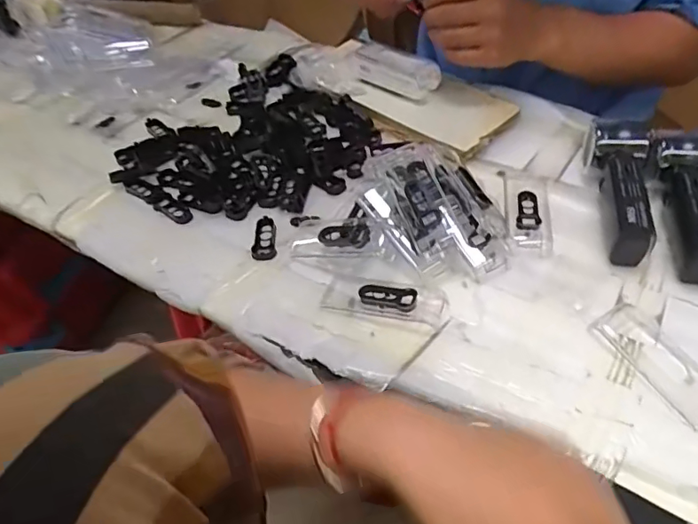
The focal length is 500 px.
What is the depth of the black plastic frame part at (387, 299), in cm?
42.7
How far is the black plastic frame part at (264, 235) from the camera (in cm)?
48.1
